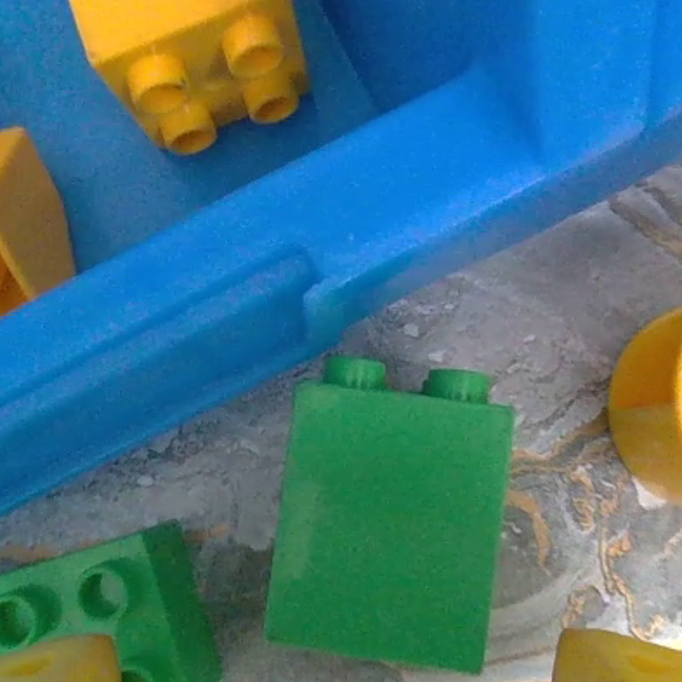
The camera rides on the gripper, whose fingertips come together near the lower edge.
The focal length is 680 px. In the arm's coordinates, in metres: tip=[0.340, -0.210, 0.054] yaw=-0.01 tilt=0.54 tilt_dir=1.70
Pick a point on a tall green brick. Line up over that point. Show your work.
Tall green brick: pixel (387, 526)
Spot straight below the gripper: (334, 662)
Error right in the image ≈ 0.008 m
Error up in the image ≈ 0.019 m
Image right, in the arm's axes = (cos(yaw), sin(yaw)) = (cos(-0.01), sin(-0.01)) = (1.000, -0.010)
Image up, in the arm's axes = (-sin(yaw), cos(yaw)) = (0.010, 1.000)
Move = error right * image right + error up * image up = 0.008 * (1.000, -0.010) + 0.019 * (0.010, 1.000) = (0.008, 0.019) m
Target = tip + move = (0.340, -0.210) + (0.008, 0.019) = (0.348, -0.191) m
Length of the move = sqrt(0.008^2 + 0.019^2) = 0.021 m
Lined up to begin with (within 0.02 m)? 0.021 >= 0.02, so no
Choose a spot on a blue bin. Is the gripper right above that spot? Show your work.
Blue bin: pixel (195, 328)
Spot straight below the gripper: (334, 662)
Error right in the image ≈ -0.013 m
Error up in the image ≈ 0.043 m
Image right, in the arm's axes = (cos(yaw), sin(yaw)) = (cos(-0.01), sin(-0.01)) = (1.000, -0.010)
Image up, in the arm's axes = (-sin(yaw), cos(yaw)) = (0.010, 1.000)
Move = error right * image right + error up * image up = -0.013 * (1.000, -0.010) + 0.043 * (0.010, 1.000) = (-0.013, 0.043) m
Target = tip + move = (0.340, -0.210) + (-0.013, 0.043) = (0.327, -0.167) m
Length of the move = sqrt((-0.013)^2 + 0.043^2) = 0.045 m
Lined up (within 0.02 m)? 0.045 >= 0.02, so no
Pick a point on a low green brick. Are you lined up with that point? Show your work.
Low green brick: pixel (45, 611)
Spot straight below the gripper: (334, 662)
Error right in the image ≈ -0.049 m
Error up in the image ≈ 0.004 m
Image right, in the arm's axes = (cos(yaw), sin(yaw)) = (cos(-0.01), sin(-0.01)) = (1.000, -0.010)
Image up, in the arm's axes = (-sin(yaw), cos(yaw)) = (0.010, 1.000)
Move = error right * image right + error up * image up = -0.049 * (1.000, -0.010) + 0.004 * (0.010, 1.000) = (-0.049, 0.004) m
Target = tip + move = (0.340, -0.210) + (-0.049, 0.004) = (0.291, -0.206) m
Length of the move = sqrt((-0.049)^2 + 0.004^2) = 0.049 m
Lined up (within 0.02 m)? 0.049 >= 0.02, so no
